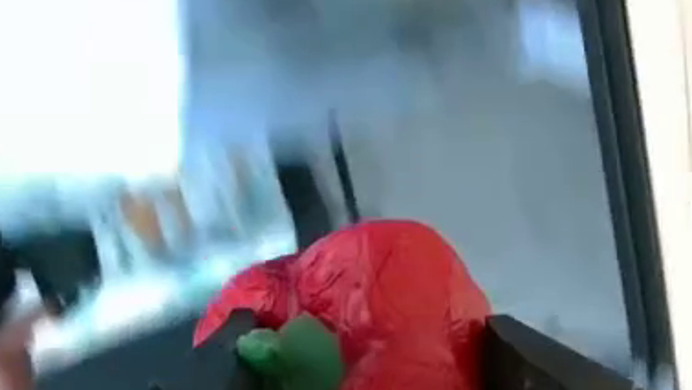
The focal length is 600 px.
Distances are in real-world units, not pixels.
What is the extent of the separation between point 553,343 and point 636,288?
0.723 ft

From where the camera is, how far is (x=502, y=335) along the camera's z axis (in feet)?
0.31

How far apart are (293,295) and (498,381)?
1.40 inches

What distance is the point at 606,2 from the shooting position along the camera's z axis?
255 mm

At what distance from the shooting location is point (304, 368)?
0.08m

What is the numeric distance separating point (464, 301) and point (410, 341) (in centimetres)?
1.3

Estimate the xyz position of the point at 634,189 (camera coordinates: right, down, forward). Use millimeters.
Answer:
(129, -2, 268)

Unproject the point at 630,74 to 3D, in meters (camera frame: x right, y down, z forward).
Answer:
(0.120, -0.051, 0.255)

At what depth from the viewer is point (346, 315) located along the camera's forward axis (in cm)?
9.0

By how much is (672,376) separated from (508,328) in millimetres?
231

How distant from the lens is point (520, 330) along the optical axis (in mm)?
96

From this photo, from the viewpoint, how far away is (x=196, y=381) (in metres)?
0.07

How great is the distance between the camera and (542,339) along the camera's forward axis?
0.300 feet

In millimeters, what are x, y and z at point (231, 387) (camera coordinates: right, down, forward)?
(-14, 24, 73)

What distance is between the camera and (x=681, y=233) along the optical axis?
0.26m

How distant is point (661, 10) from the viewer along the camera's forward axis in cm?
23.9

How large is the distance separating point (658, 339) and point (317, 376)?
0.25 m
